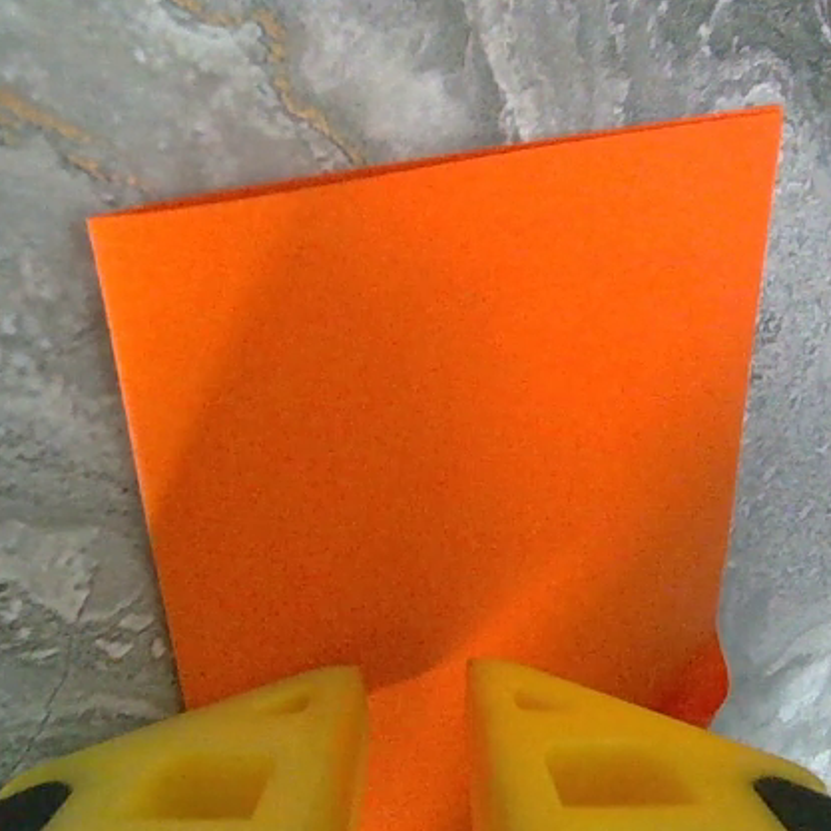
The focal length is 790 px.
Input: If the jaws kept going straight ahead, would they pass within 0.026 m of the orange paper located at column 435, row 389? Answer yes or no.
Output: no
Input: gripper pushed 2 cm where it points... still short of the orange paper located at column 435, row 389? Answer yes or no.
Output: no
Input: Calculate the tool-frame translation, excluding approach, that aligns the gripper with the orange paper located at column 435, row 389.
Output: right: 0.003 m / up: 0.037 m
